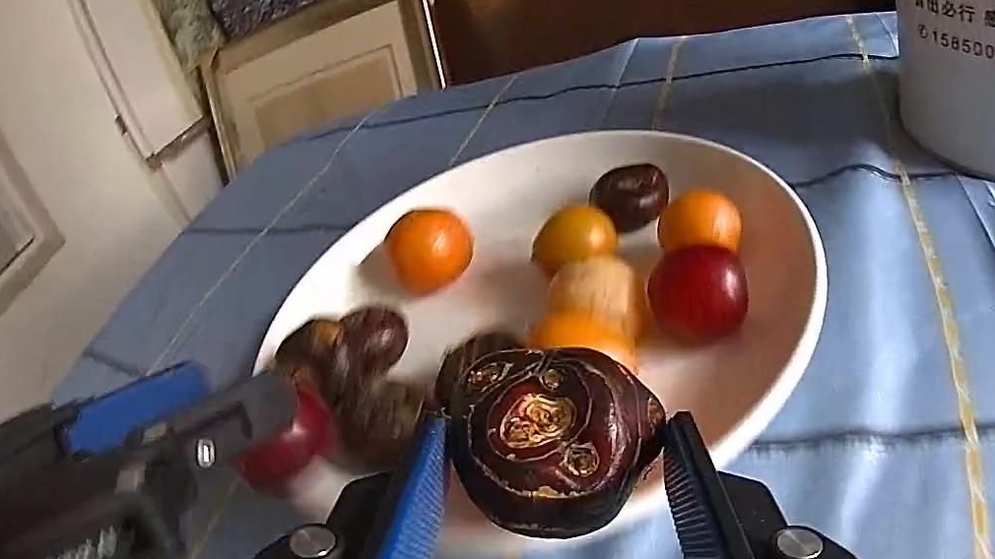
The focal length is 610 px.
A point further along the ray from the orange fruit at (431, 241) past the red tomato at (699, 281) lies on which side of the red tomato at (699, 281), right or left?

right

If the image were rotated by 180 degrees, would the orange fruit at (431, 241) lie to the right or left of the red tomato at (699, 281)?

right

